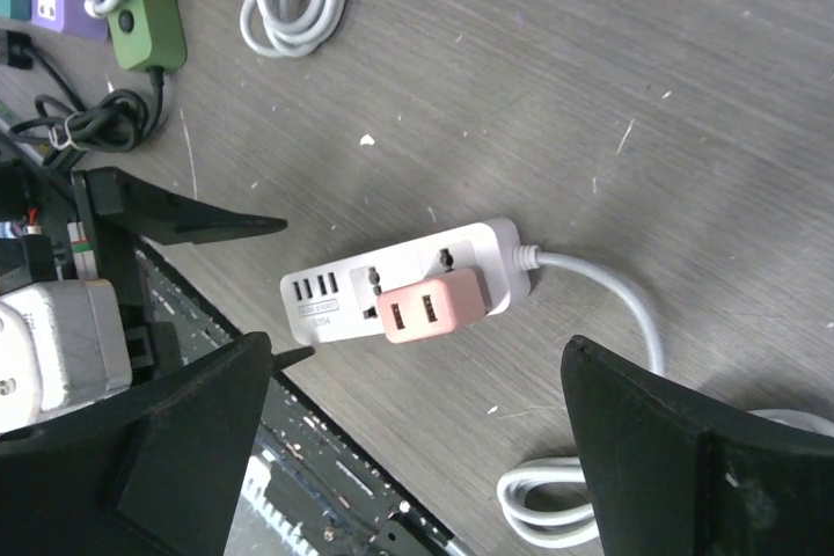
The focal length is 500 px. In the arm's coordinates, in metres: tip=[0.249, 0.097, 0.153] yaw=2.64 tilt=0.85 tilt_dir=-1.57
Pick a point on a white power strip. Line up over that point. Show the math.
White power strip: pixel (331, 292)
Going straight down, the gripper lands at: (543, 280)
Offset right in the picture ≈ -0.125 m
Offset up in the picture ≈ -0.014 m
Picture right, in the arm's axes = (cos(yaw), sin(yaw)) = (cos(2.64), sin(2.64)) = (-0.877, 0.481)
Picture up, in the arm's axes = (-sin(yaw), cos(yaw)) = (-0.481, -0.877)
Move = offset right × picture right + offset up × picture up = -0.125 × (-0.877, 0.481) + (-0.014) × (-0.481, -0.877) = (0.116, -0.048) m
Target = tip + move = (0.249, 0.097) + (0.116, -0.048) = (0.365, 0.049) m
Length of the move = √(0.116² + (-0.048)²) = 0.126 m
Lined up before moving (within 0.02 m)? 0.126 ≥ 0.02, so no
